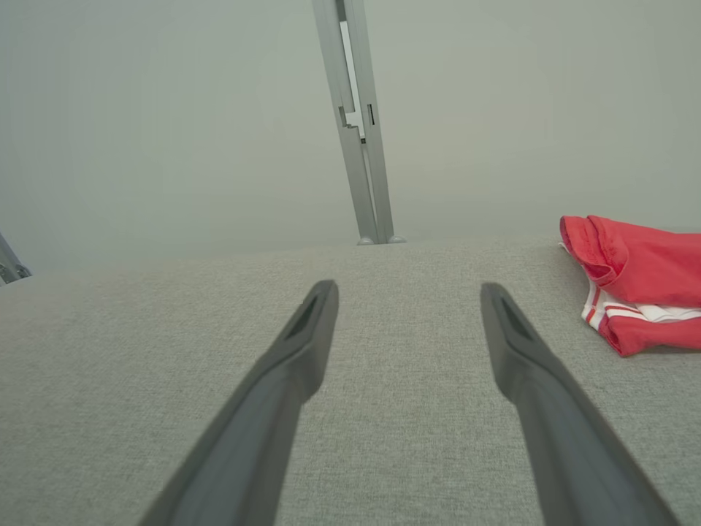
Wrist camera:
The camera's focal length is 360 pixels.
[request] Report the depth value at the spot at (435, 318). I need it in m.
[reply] 0.296 meters
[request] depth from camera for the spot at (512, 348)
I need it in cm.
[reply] 8.0 centimeters
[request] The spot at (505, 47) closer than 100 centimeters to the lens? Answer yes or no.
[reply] yes
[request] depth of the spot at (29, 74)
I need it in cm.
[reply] 77.5 centimeters
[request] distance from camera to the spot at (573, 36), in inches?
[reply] 20.7 inches
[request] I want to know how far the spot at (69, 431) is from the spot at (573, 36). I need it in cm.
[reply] 77.2 centimeters
